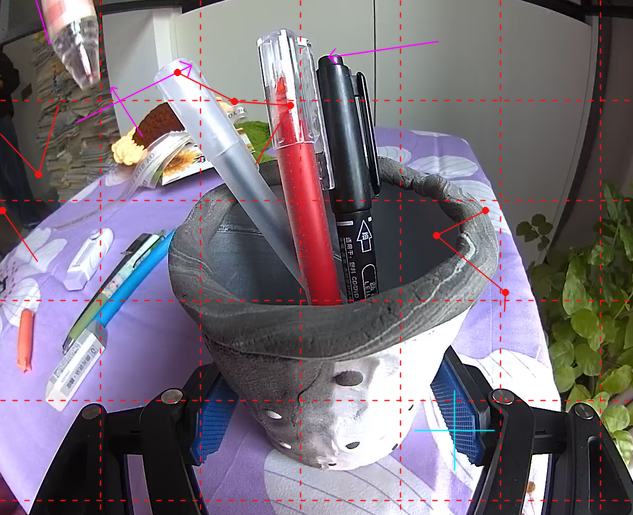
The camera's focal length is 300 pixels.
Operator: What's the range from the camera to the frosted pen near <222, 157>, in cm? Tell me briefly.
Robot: 7.2 cm from the camera.
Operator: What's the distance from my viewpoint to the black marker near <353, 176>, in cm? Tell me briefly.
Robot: 7.9 cm from the camera.
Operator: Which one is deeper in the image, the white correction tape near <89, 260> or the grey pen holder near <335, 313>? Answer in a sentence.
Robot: The more distant is the white correction tape.
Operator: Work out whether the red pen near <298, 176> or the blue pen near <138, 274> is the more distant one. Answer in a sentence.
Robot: The blue pen is deeper.
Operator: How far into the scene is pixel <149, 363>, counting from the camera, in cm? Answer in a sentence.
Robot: It's about 14.8 cm away.
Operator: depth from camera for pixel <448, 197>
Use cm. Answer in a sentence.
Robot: The depth is 6.9 cm.
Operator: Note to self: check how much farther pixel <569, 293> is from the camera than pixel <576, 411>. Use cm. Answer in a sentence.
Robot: It's 21.7 cm deeper.
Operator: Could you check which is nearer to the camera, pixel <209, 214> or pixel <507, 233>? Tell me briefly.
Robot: Pixel <209, 214>.
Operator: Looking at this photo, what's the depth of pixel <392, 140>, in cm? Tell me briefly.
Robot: Depth: 40.5 cm.
